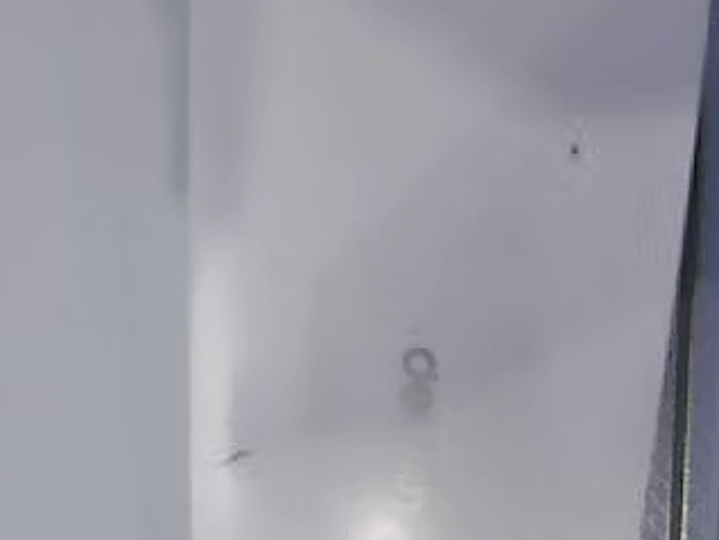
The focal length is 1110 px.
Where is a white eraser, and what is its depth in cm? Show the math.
Position in the image: (437, 331)
Opposite edges: (191, 356), (665, 356)
Apparent size = 665 - 191 = 474 px
Real size ≈ 6.0 cm
Depth = focal length · real size / apparent size = 1110 · 6.0 / 474 = 14.1 cm
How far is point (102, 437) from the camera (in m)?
0.192
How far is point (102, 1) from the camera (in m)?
0.166
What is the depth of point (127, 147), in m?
0.174
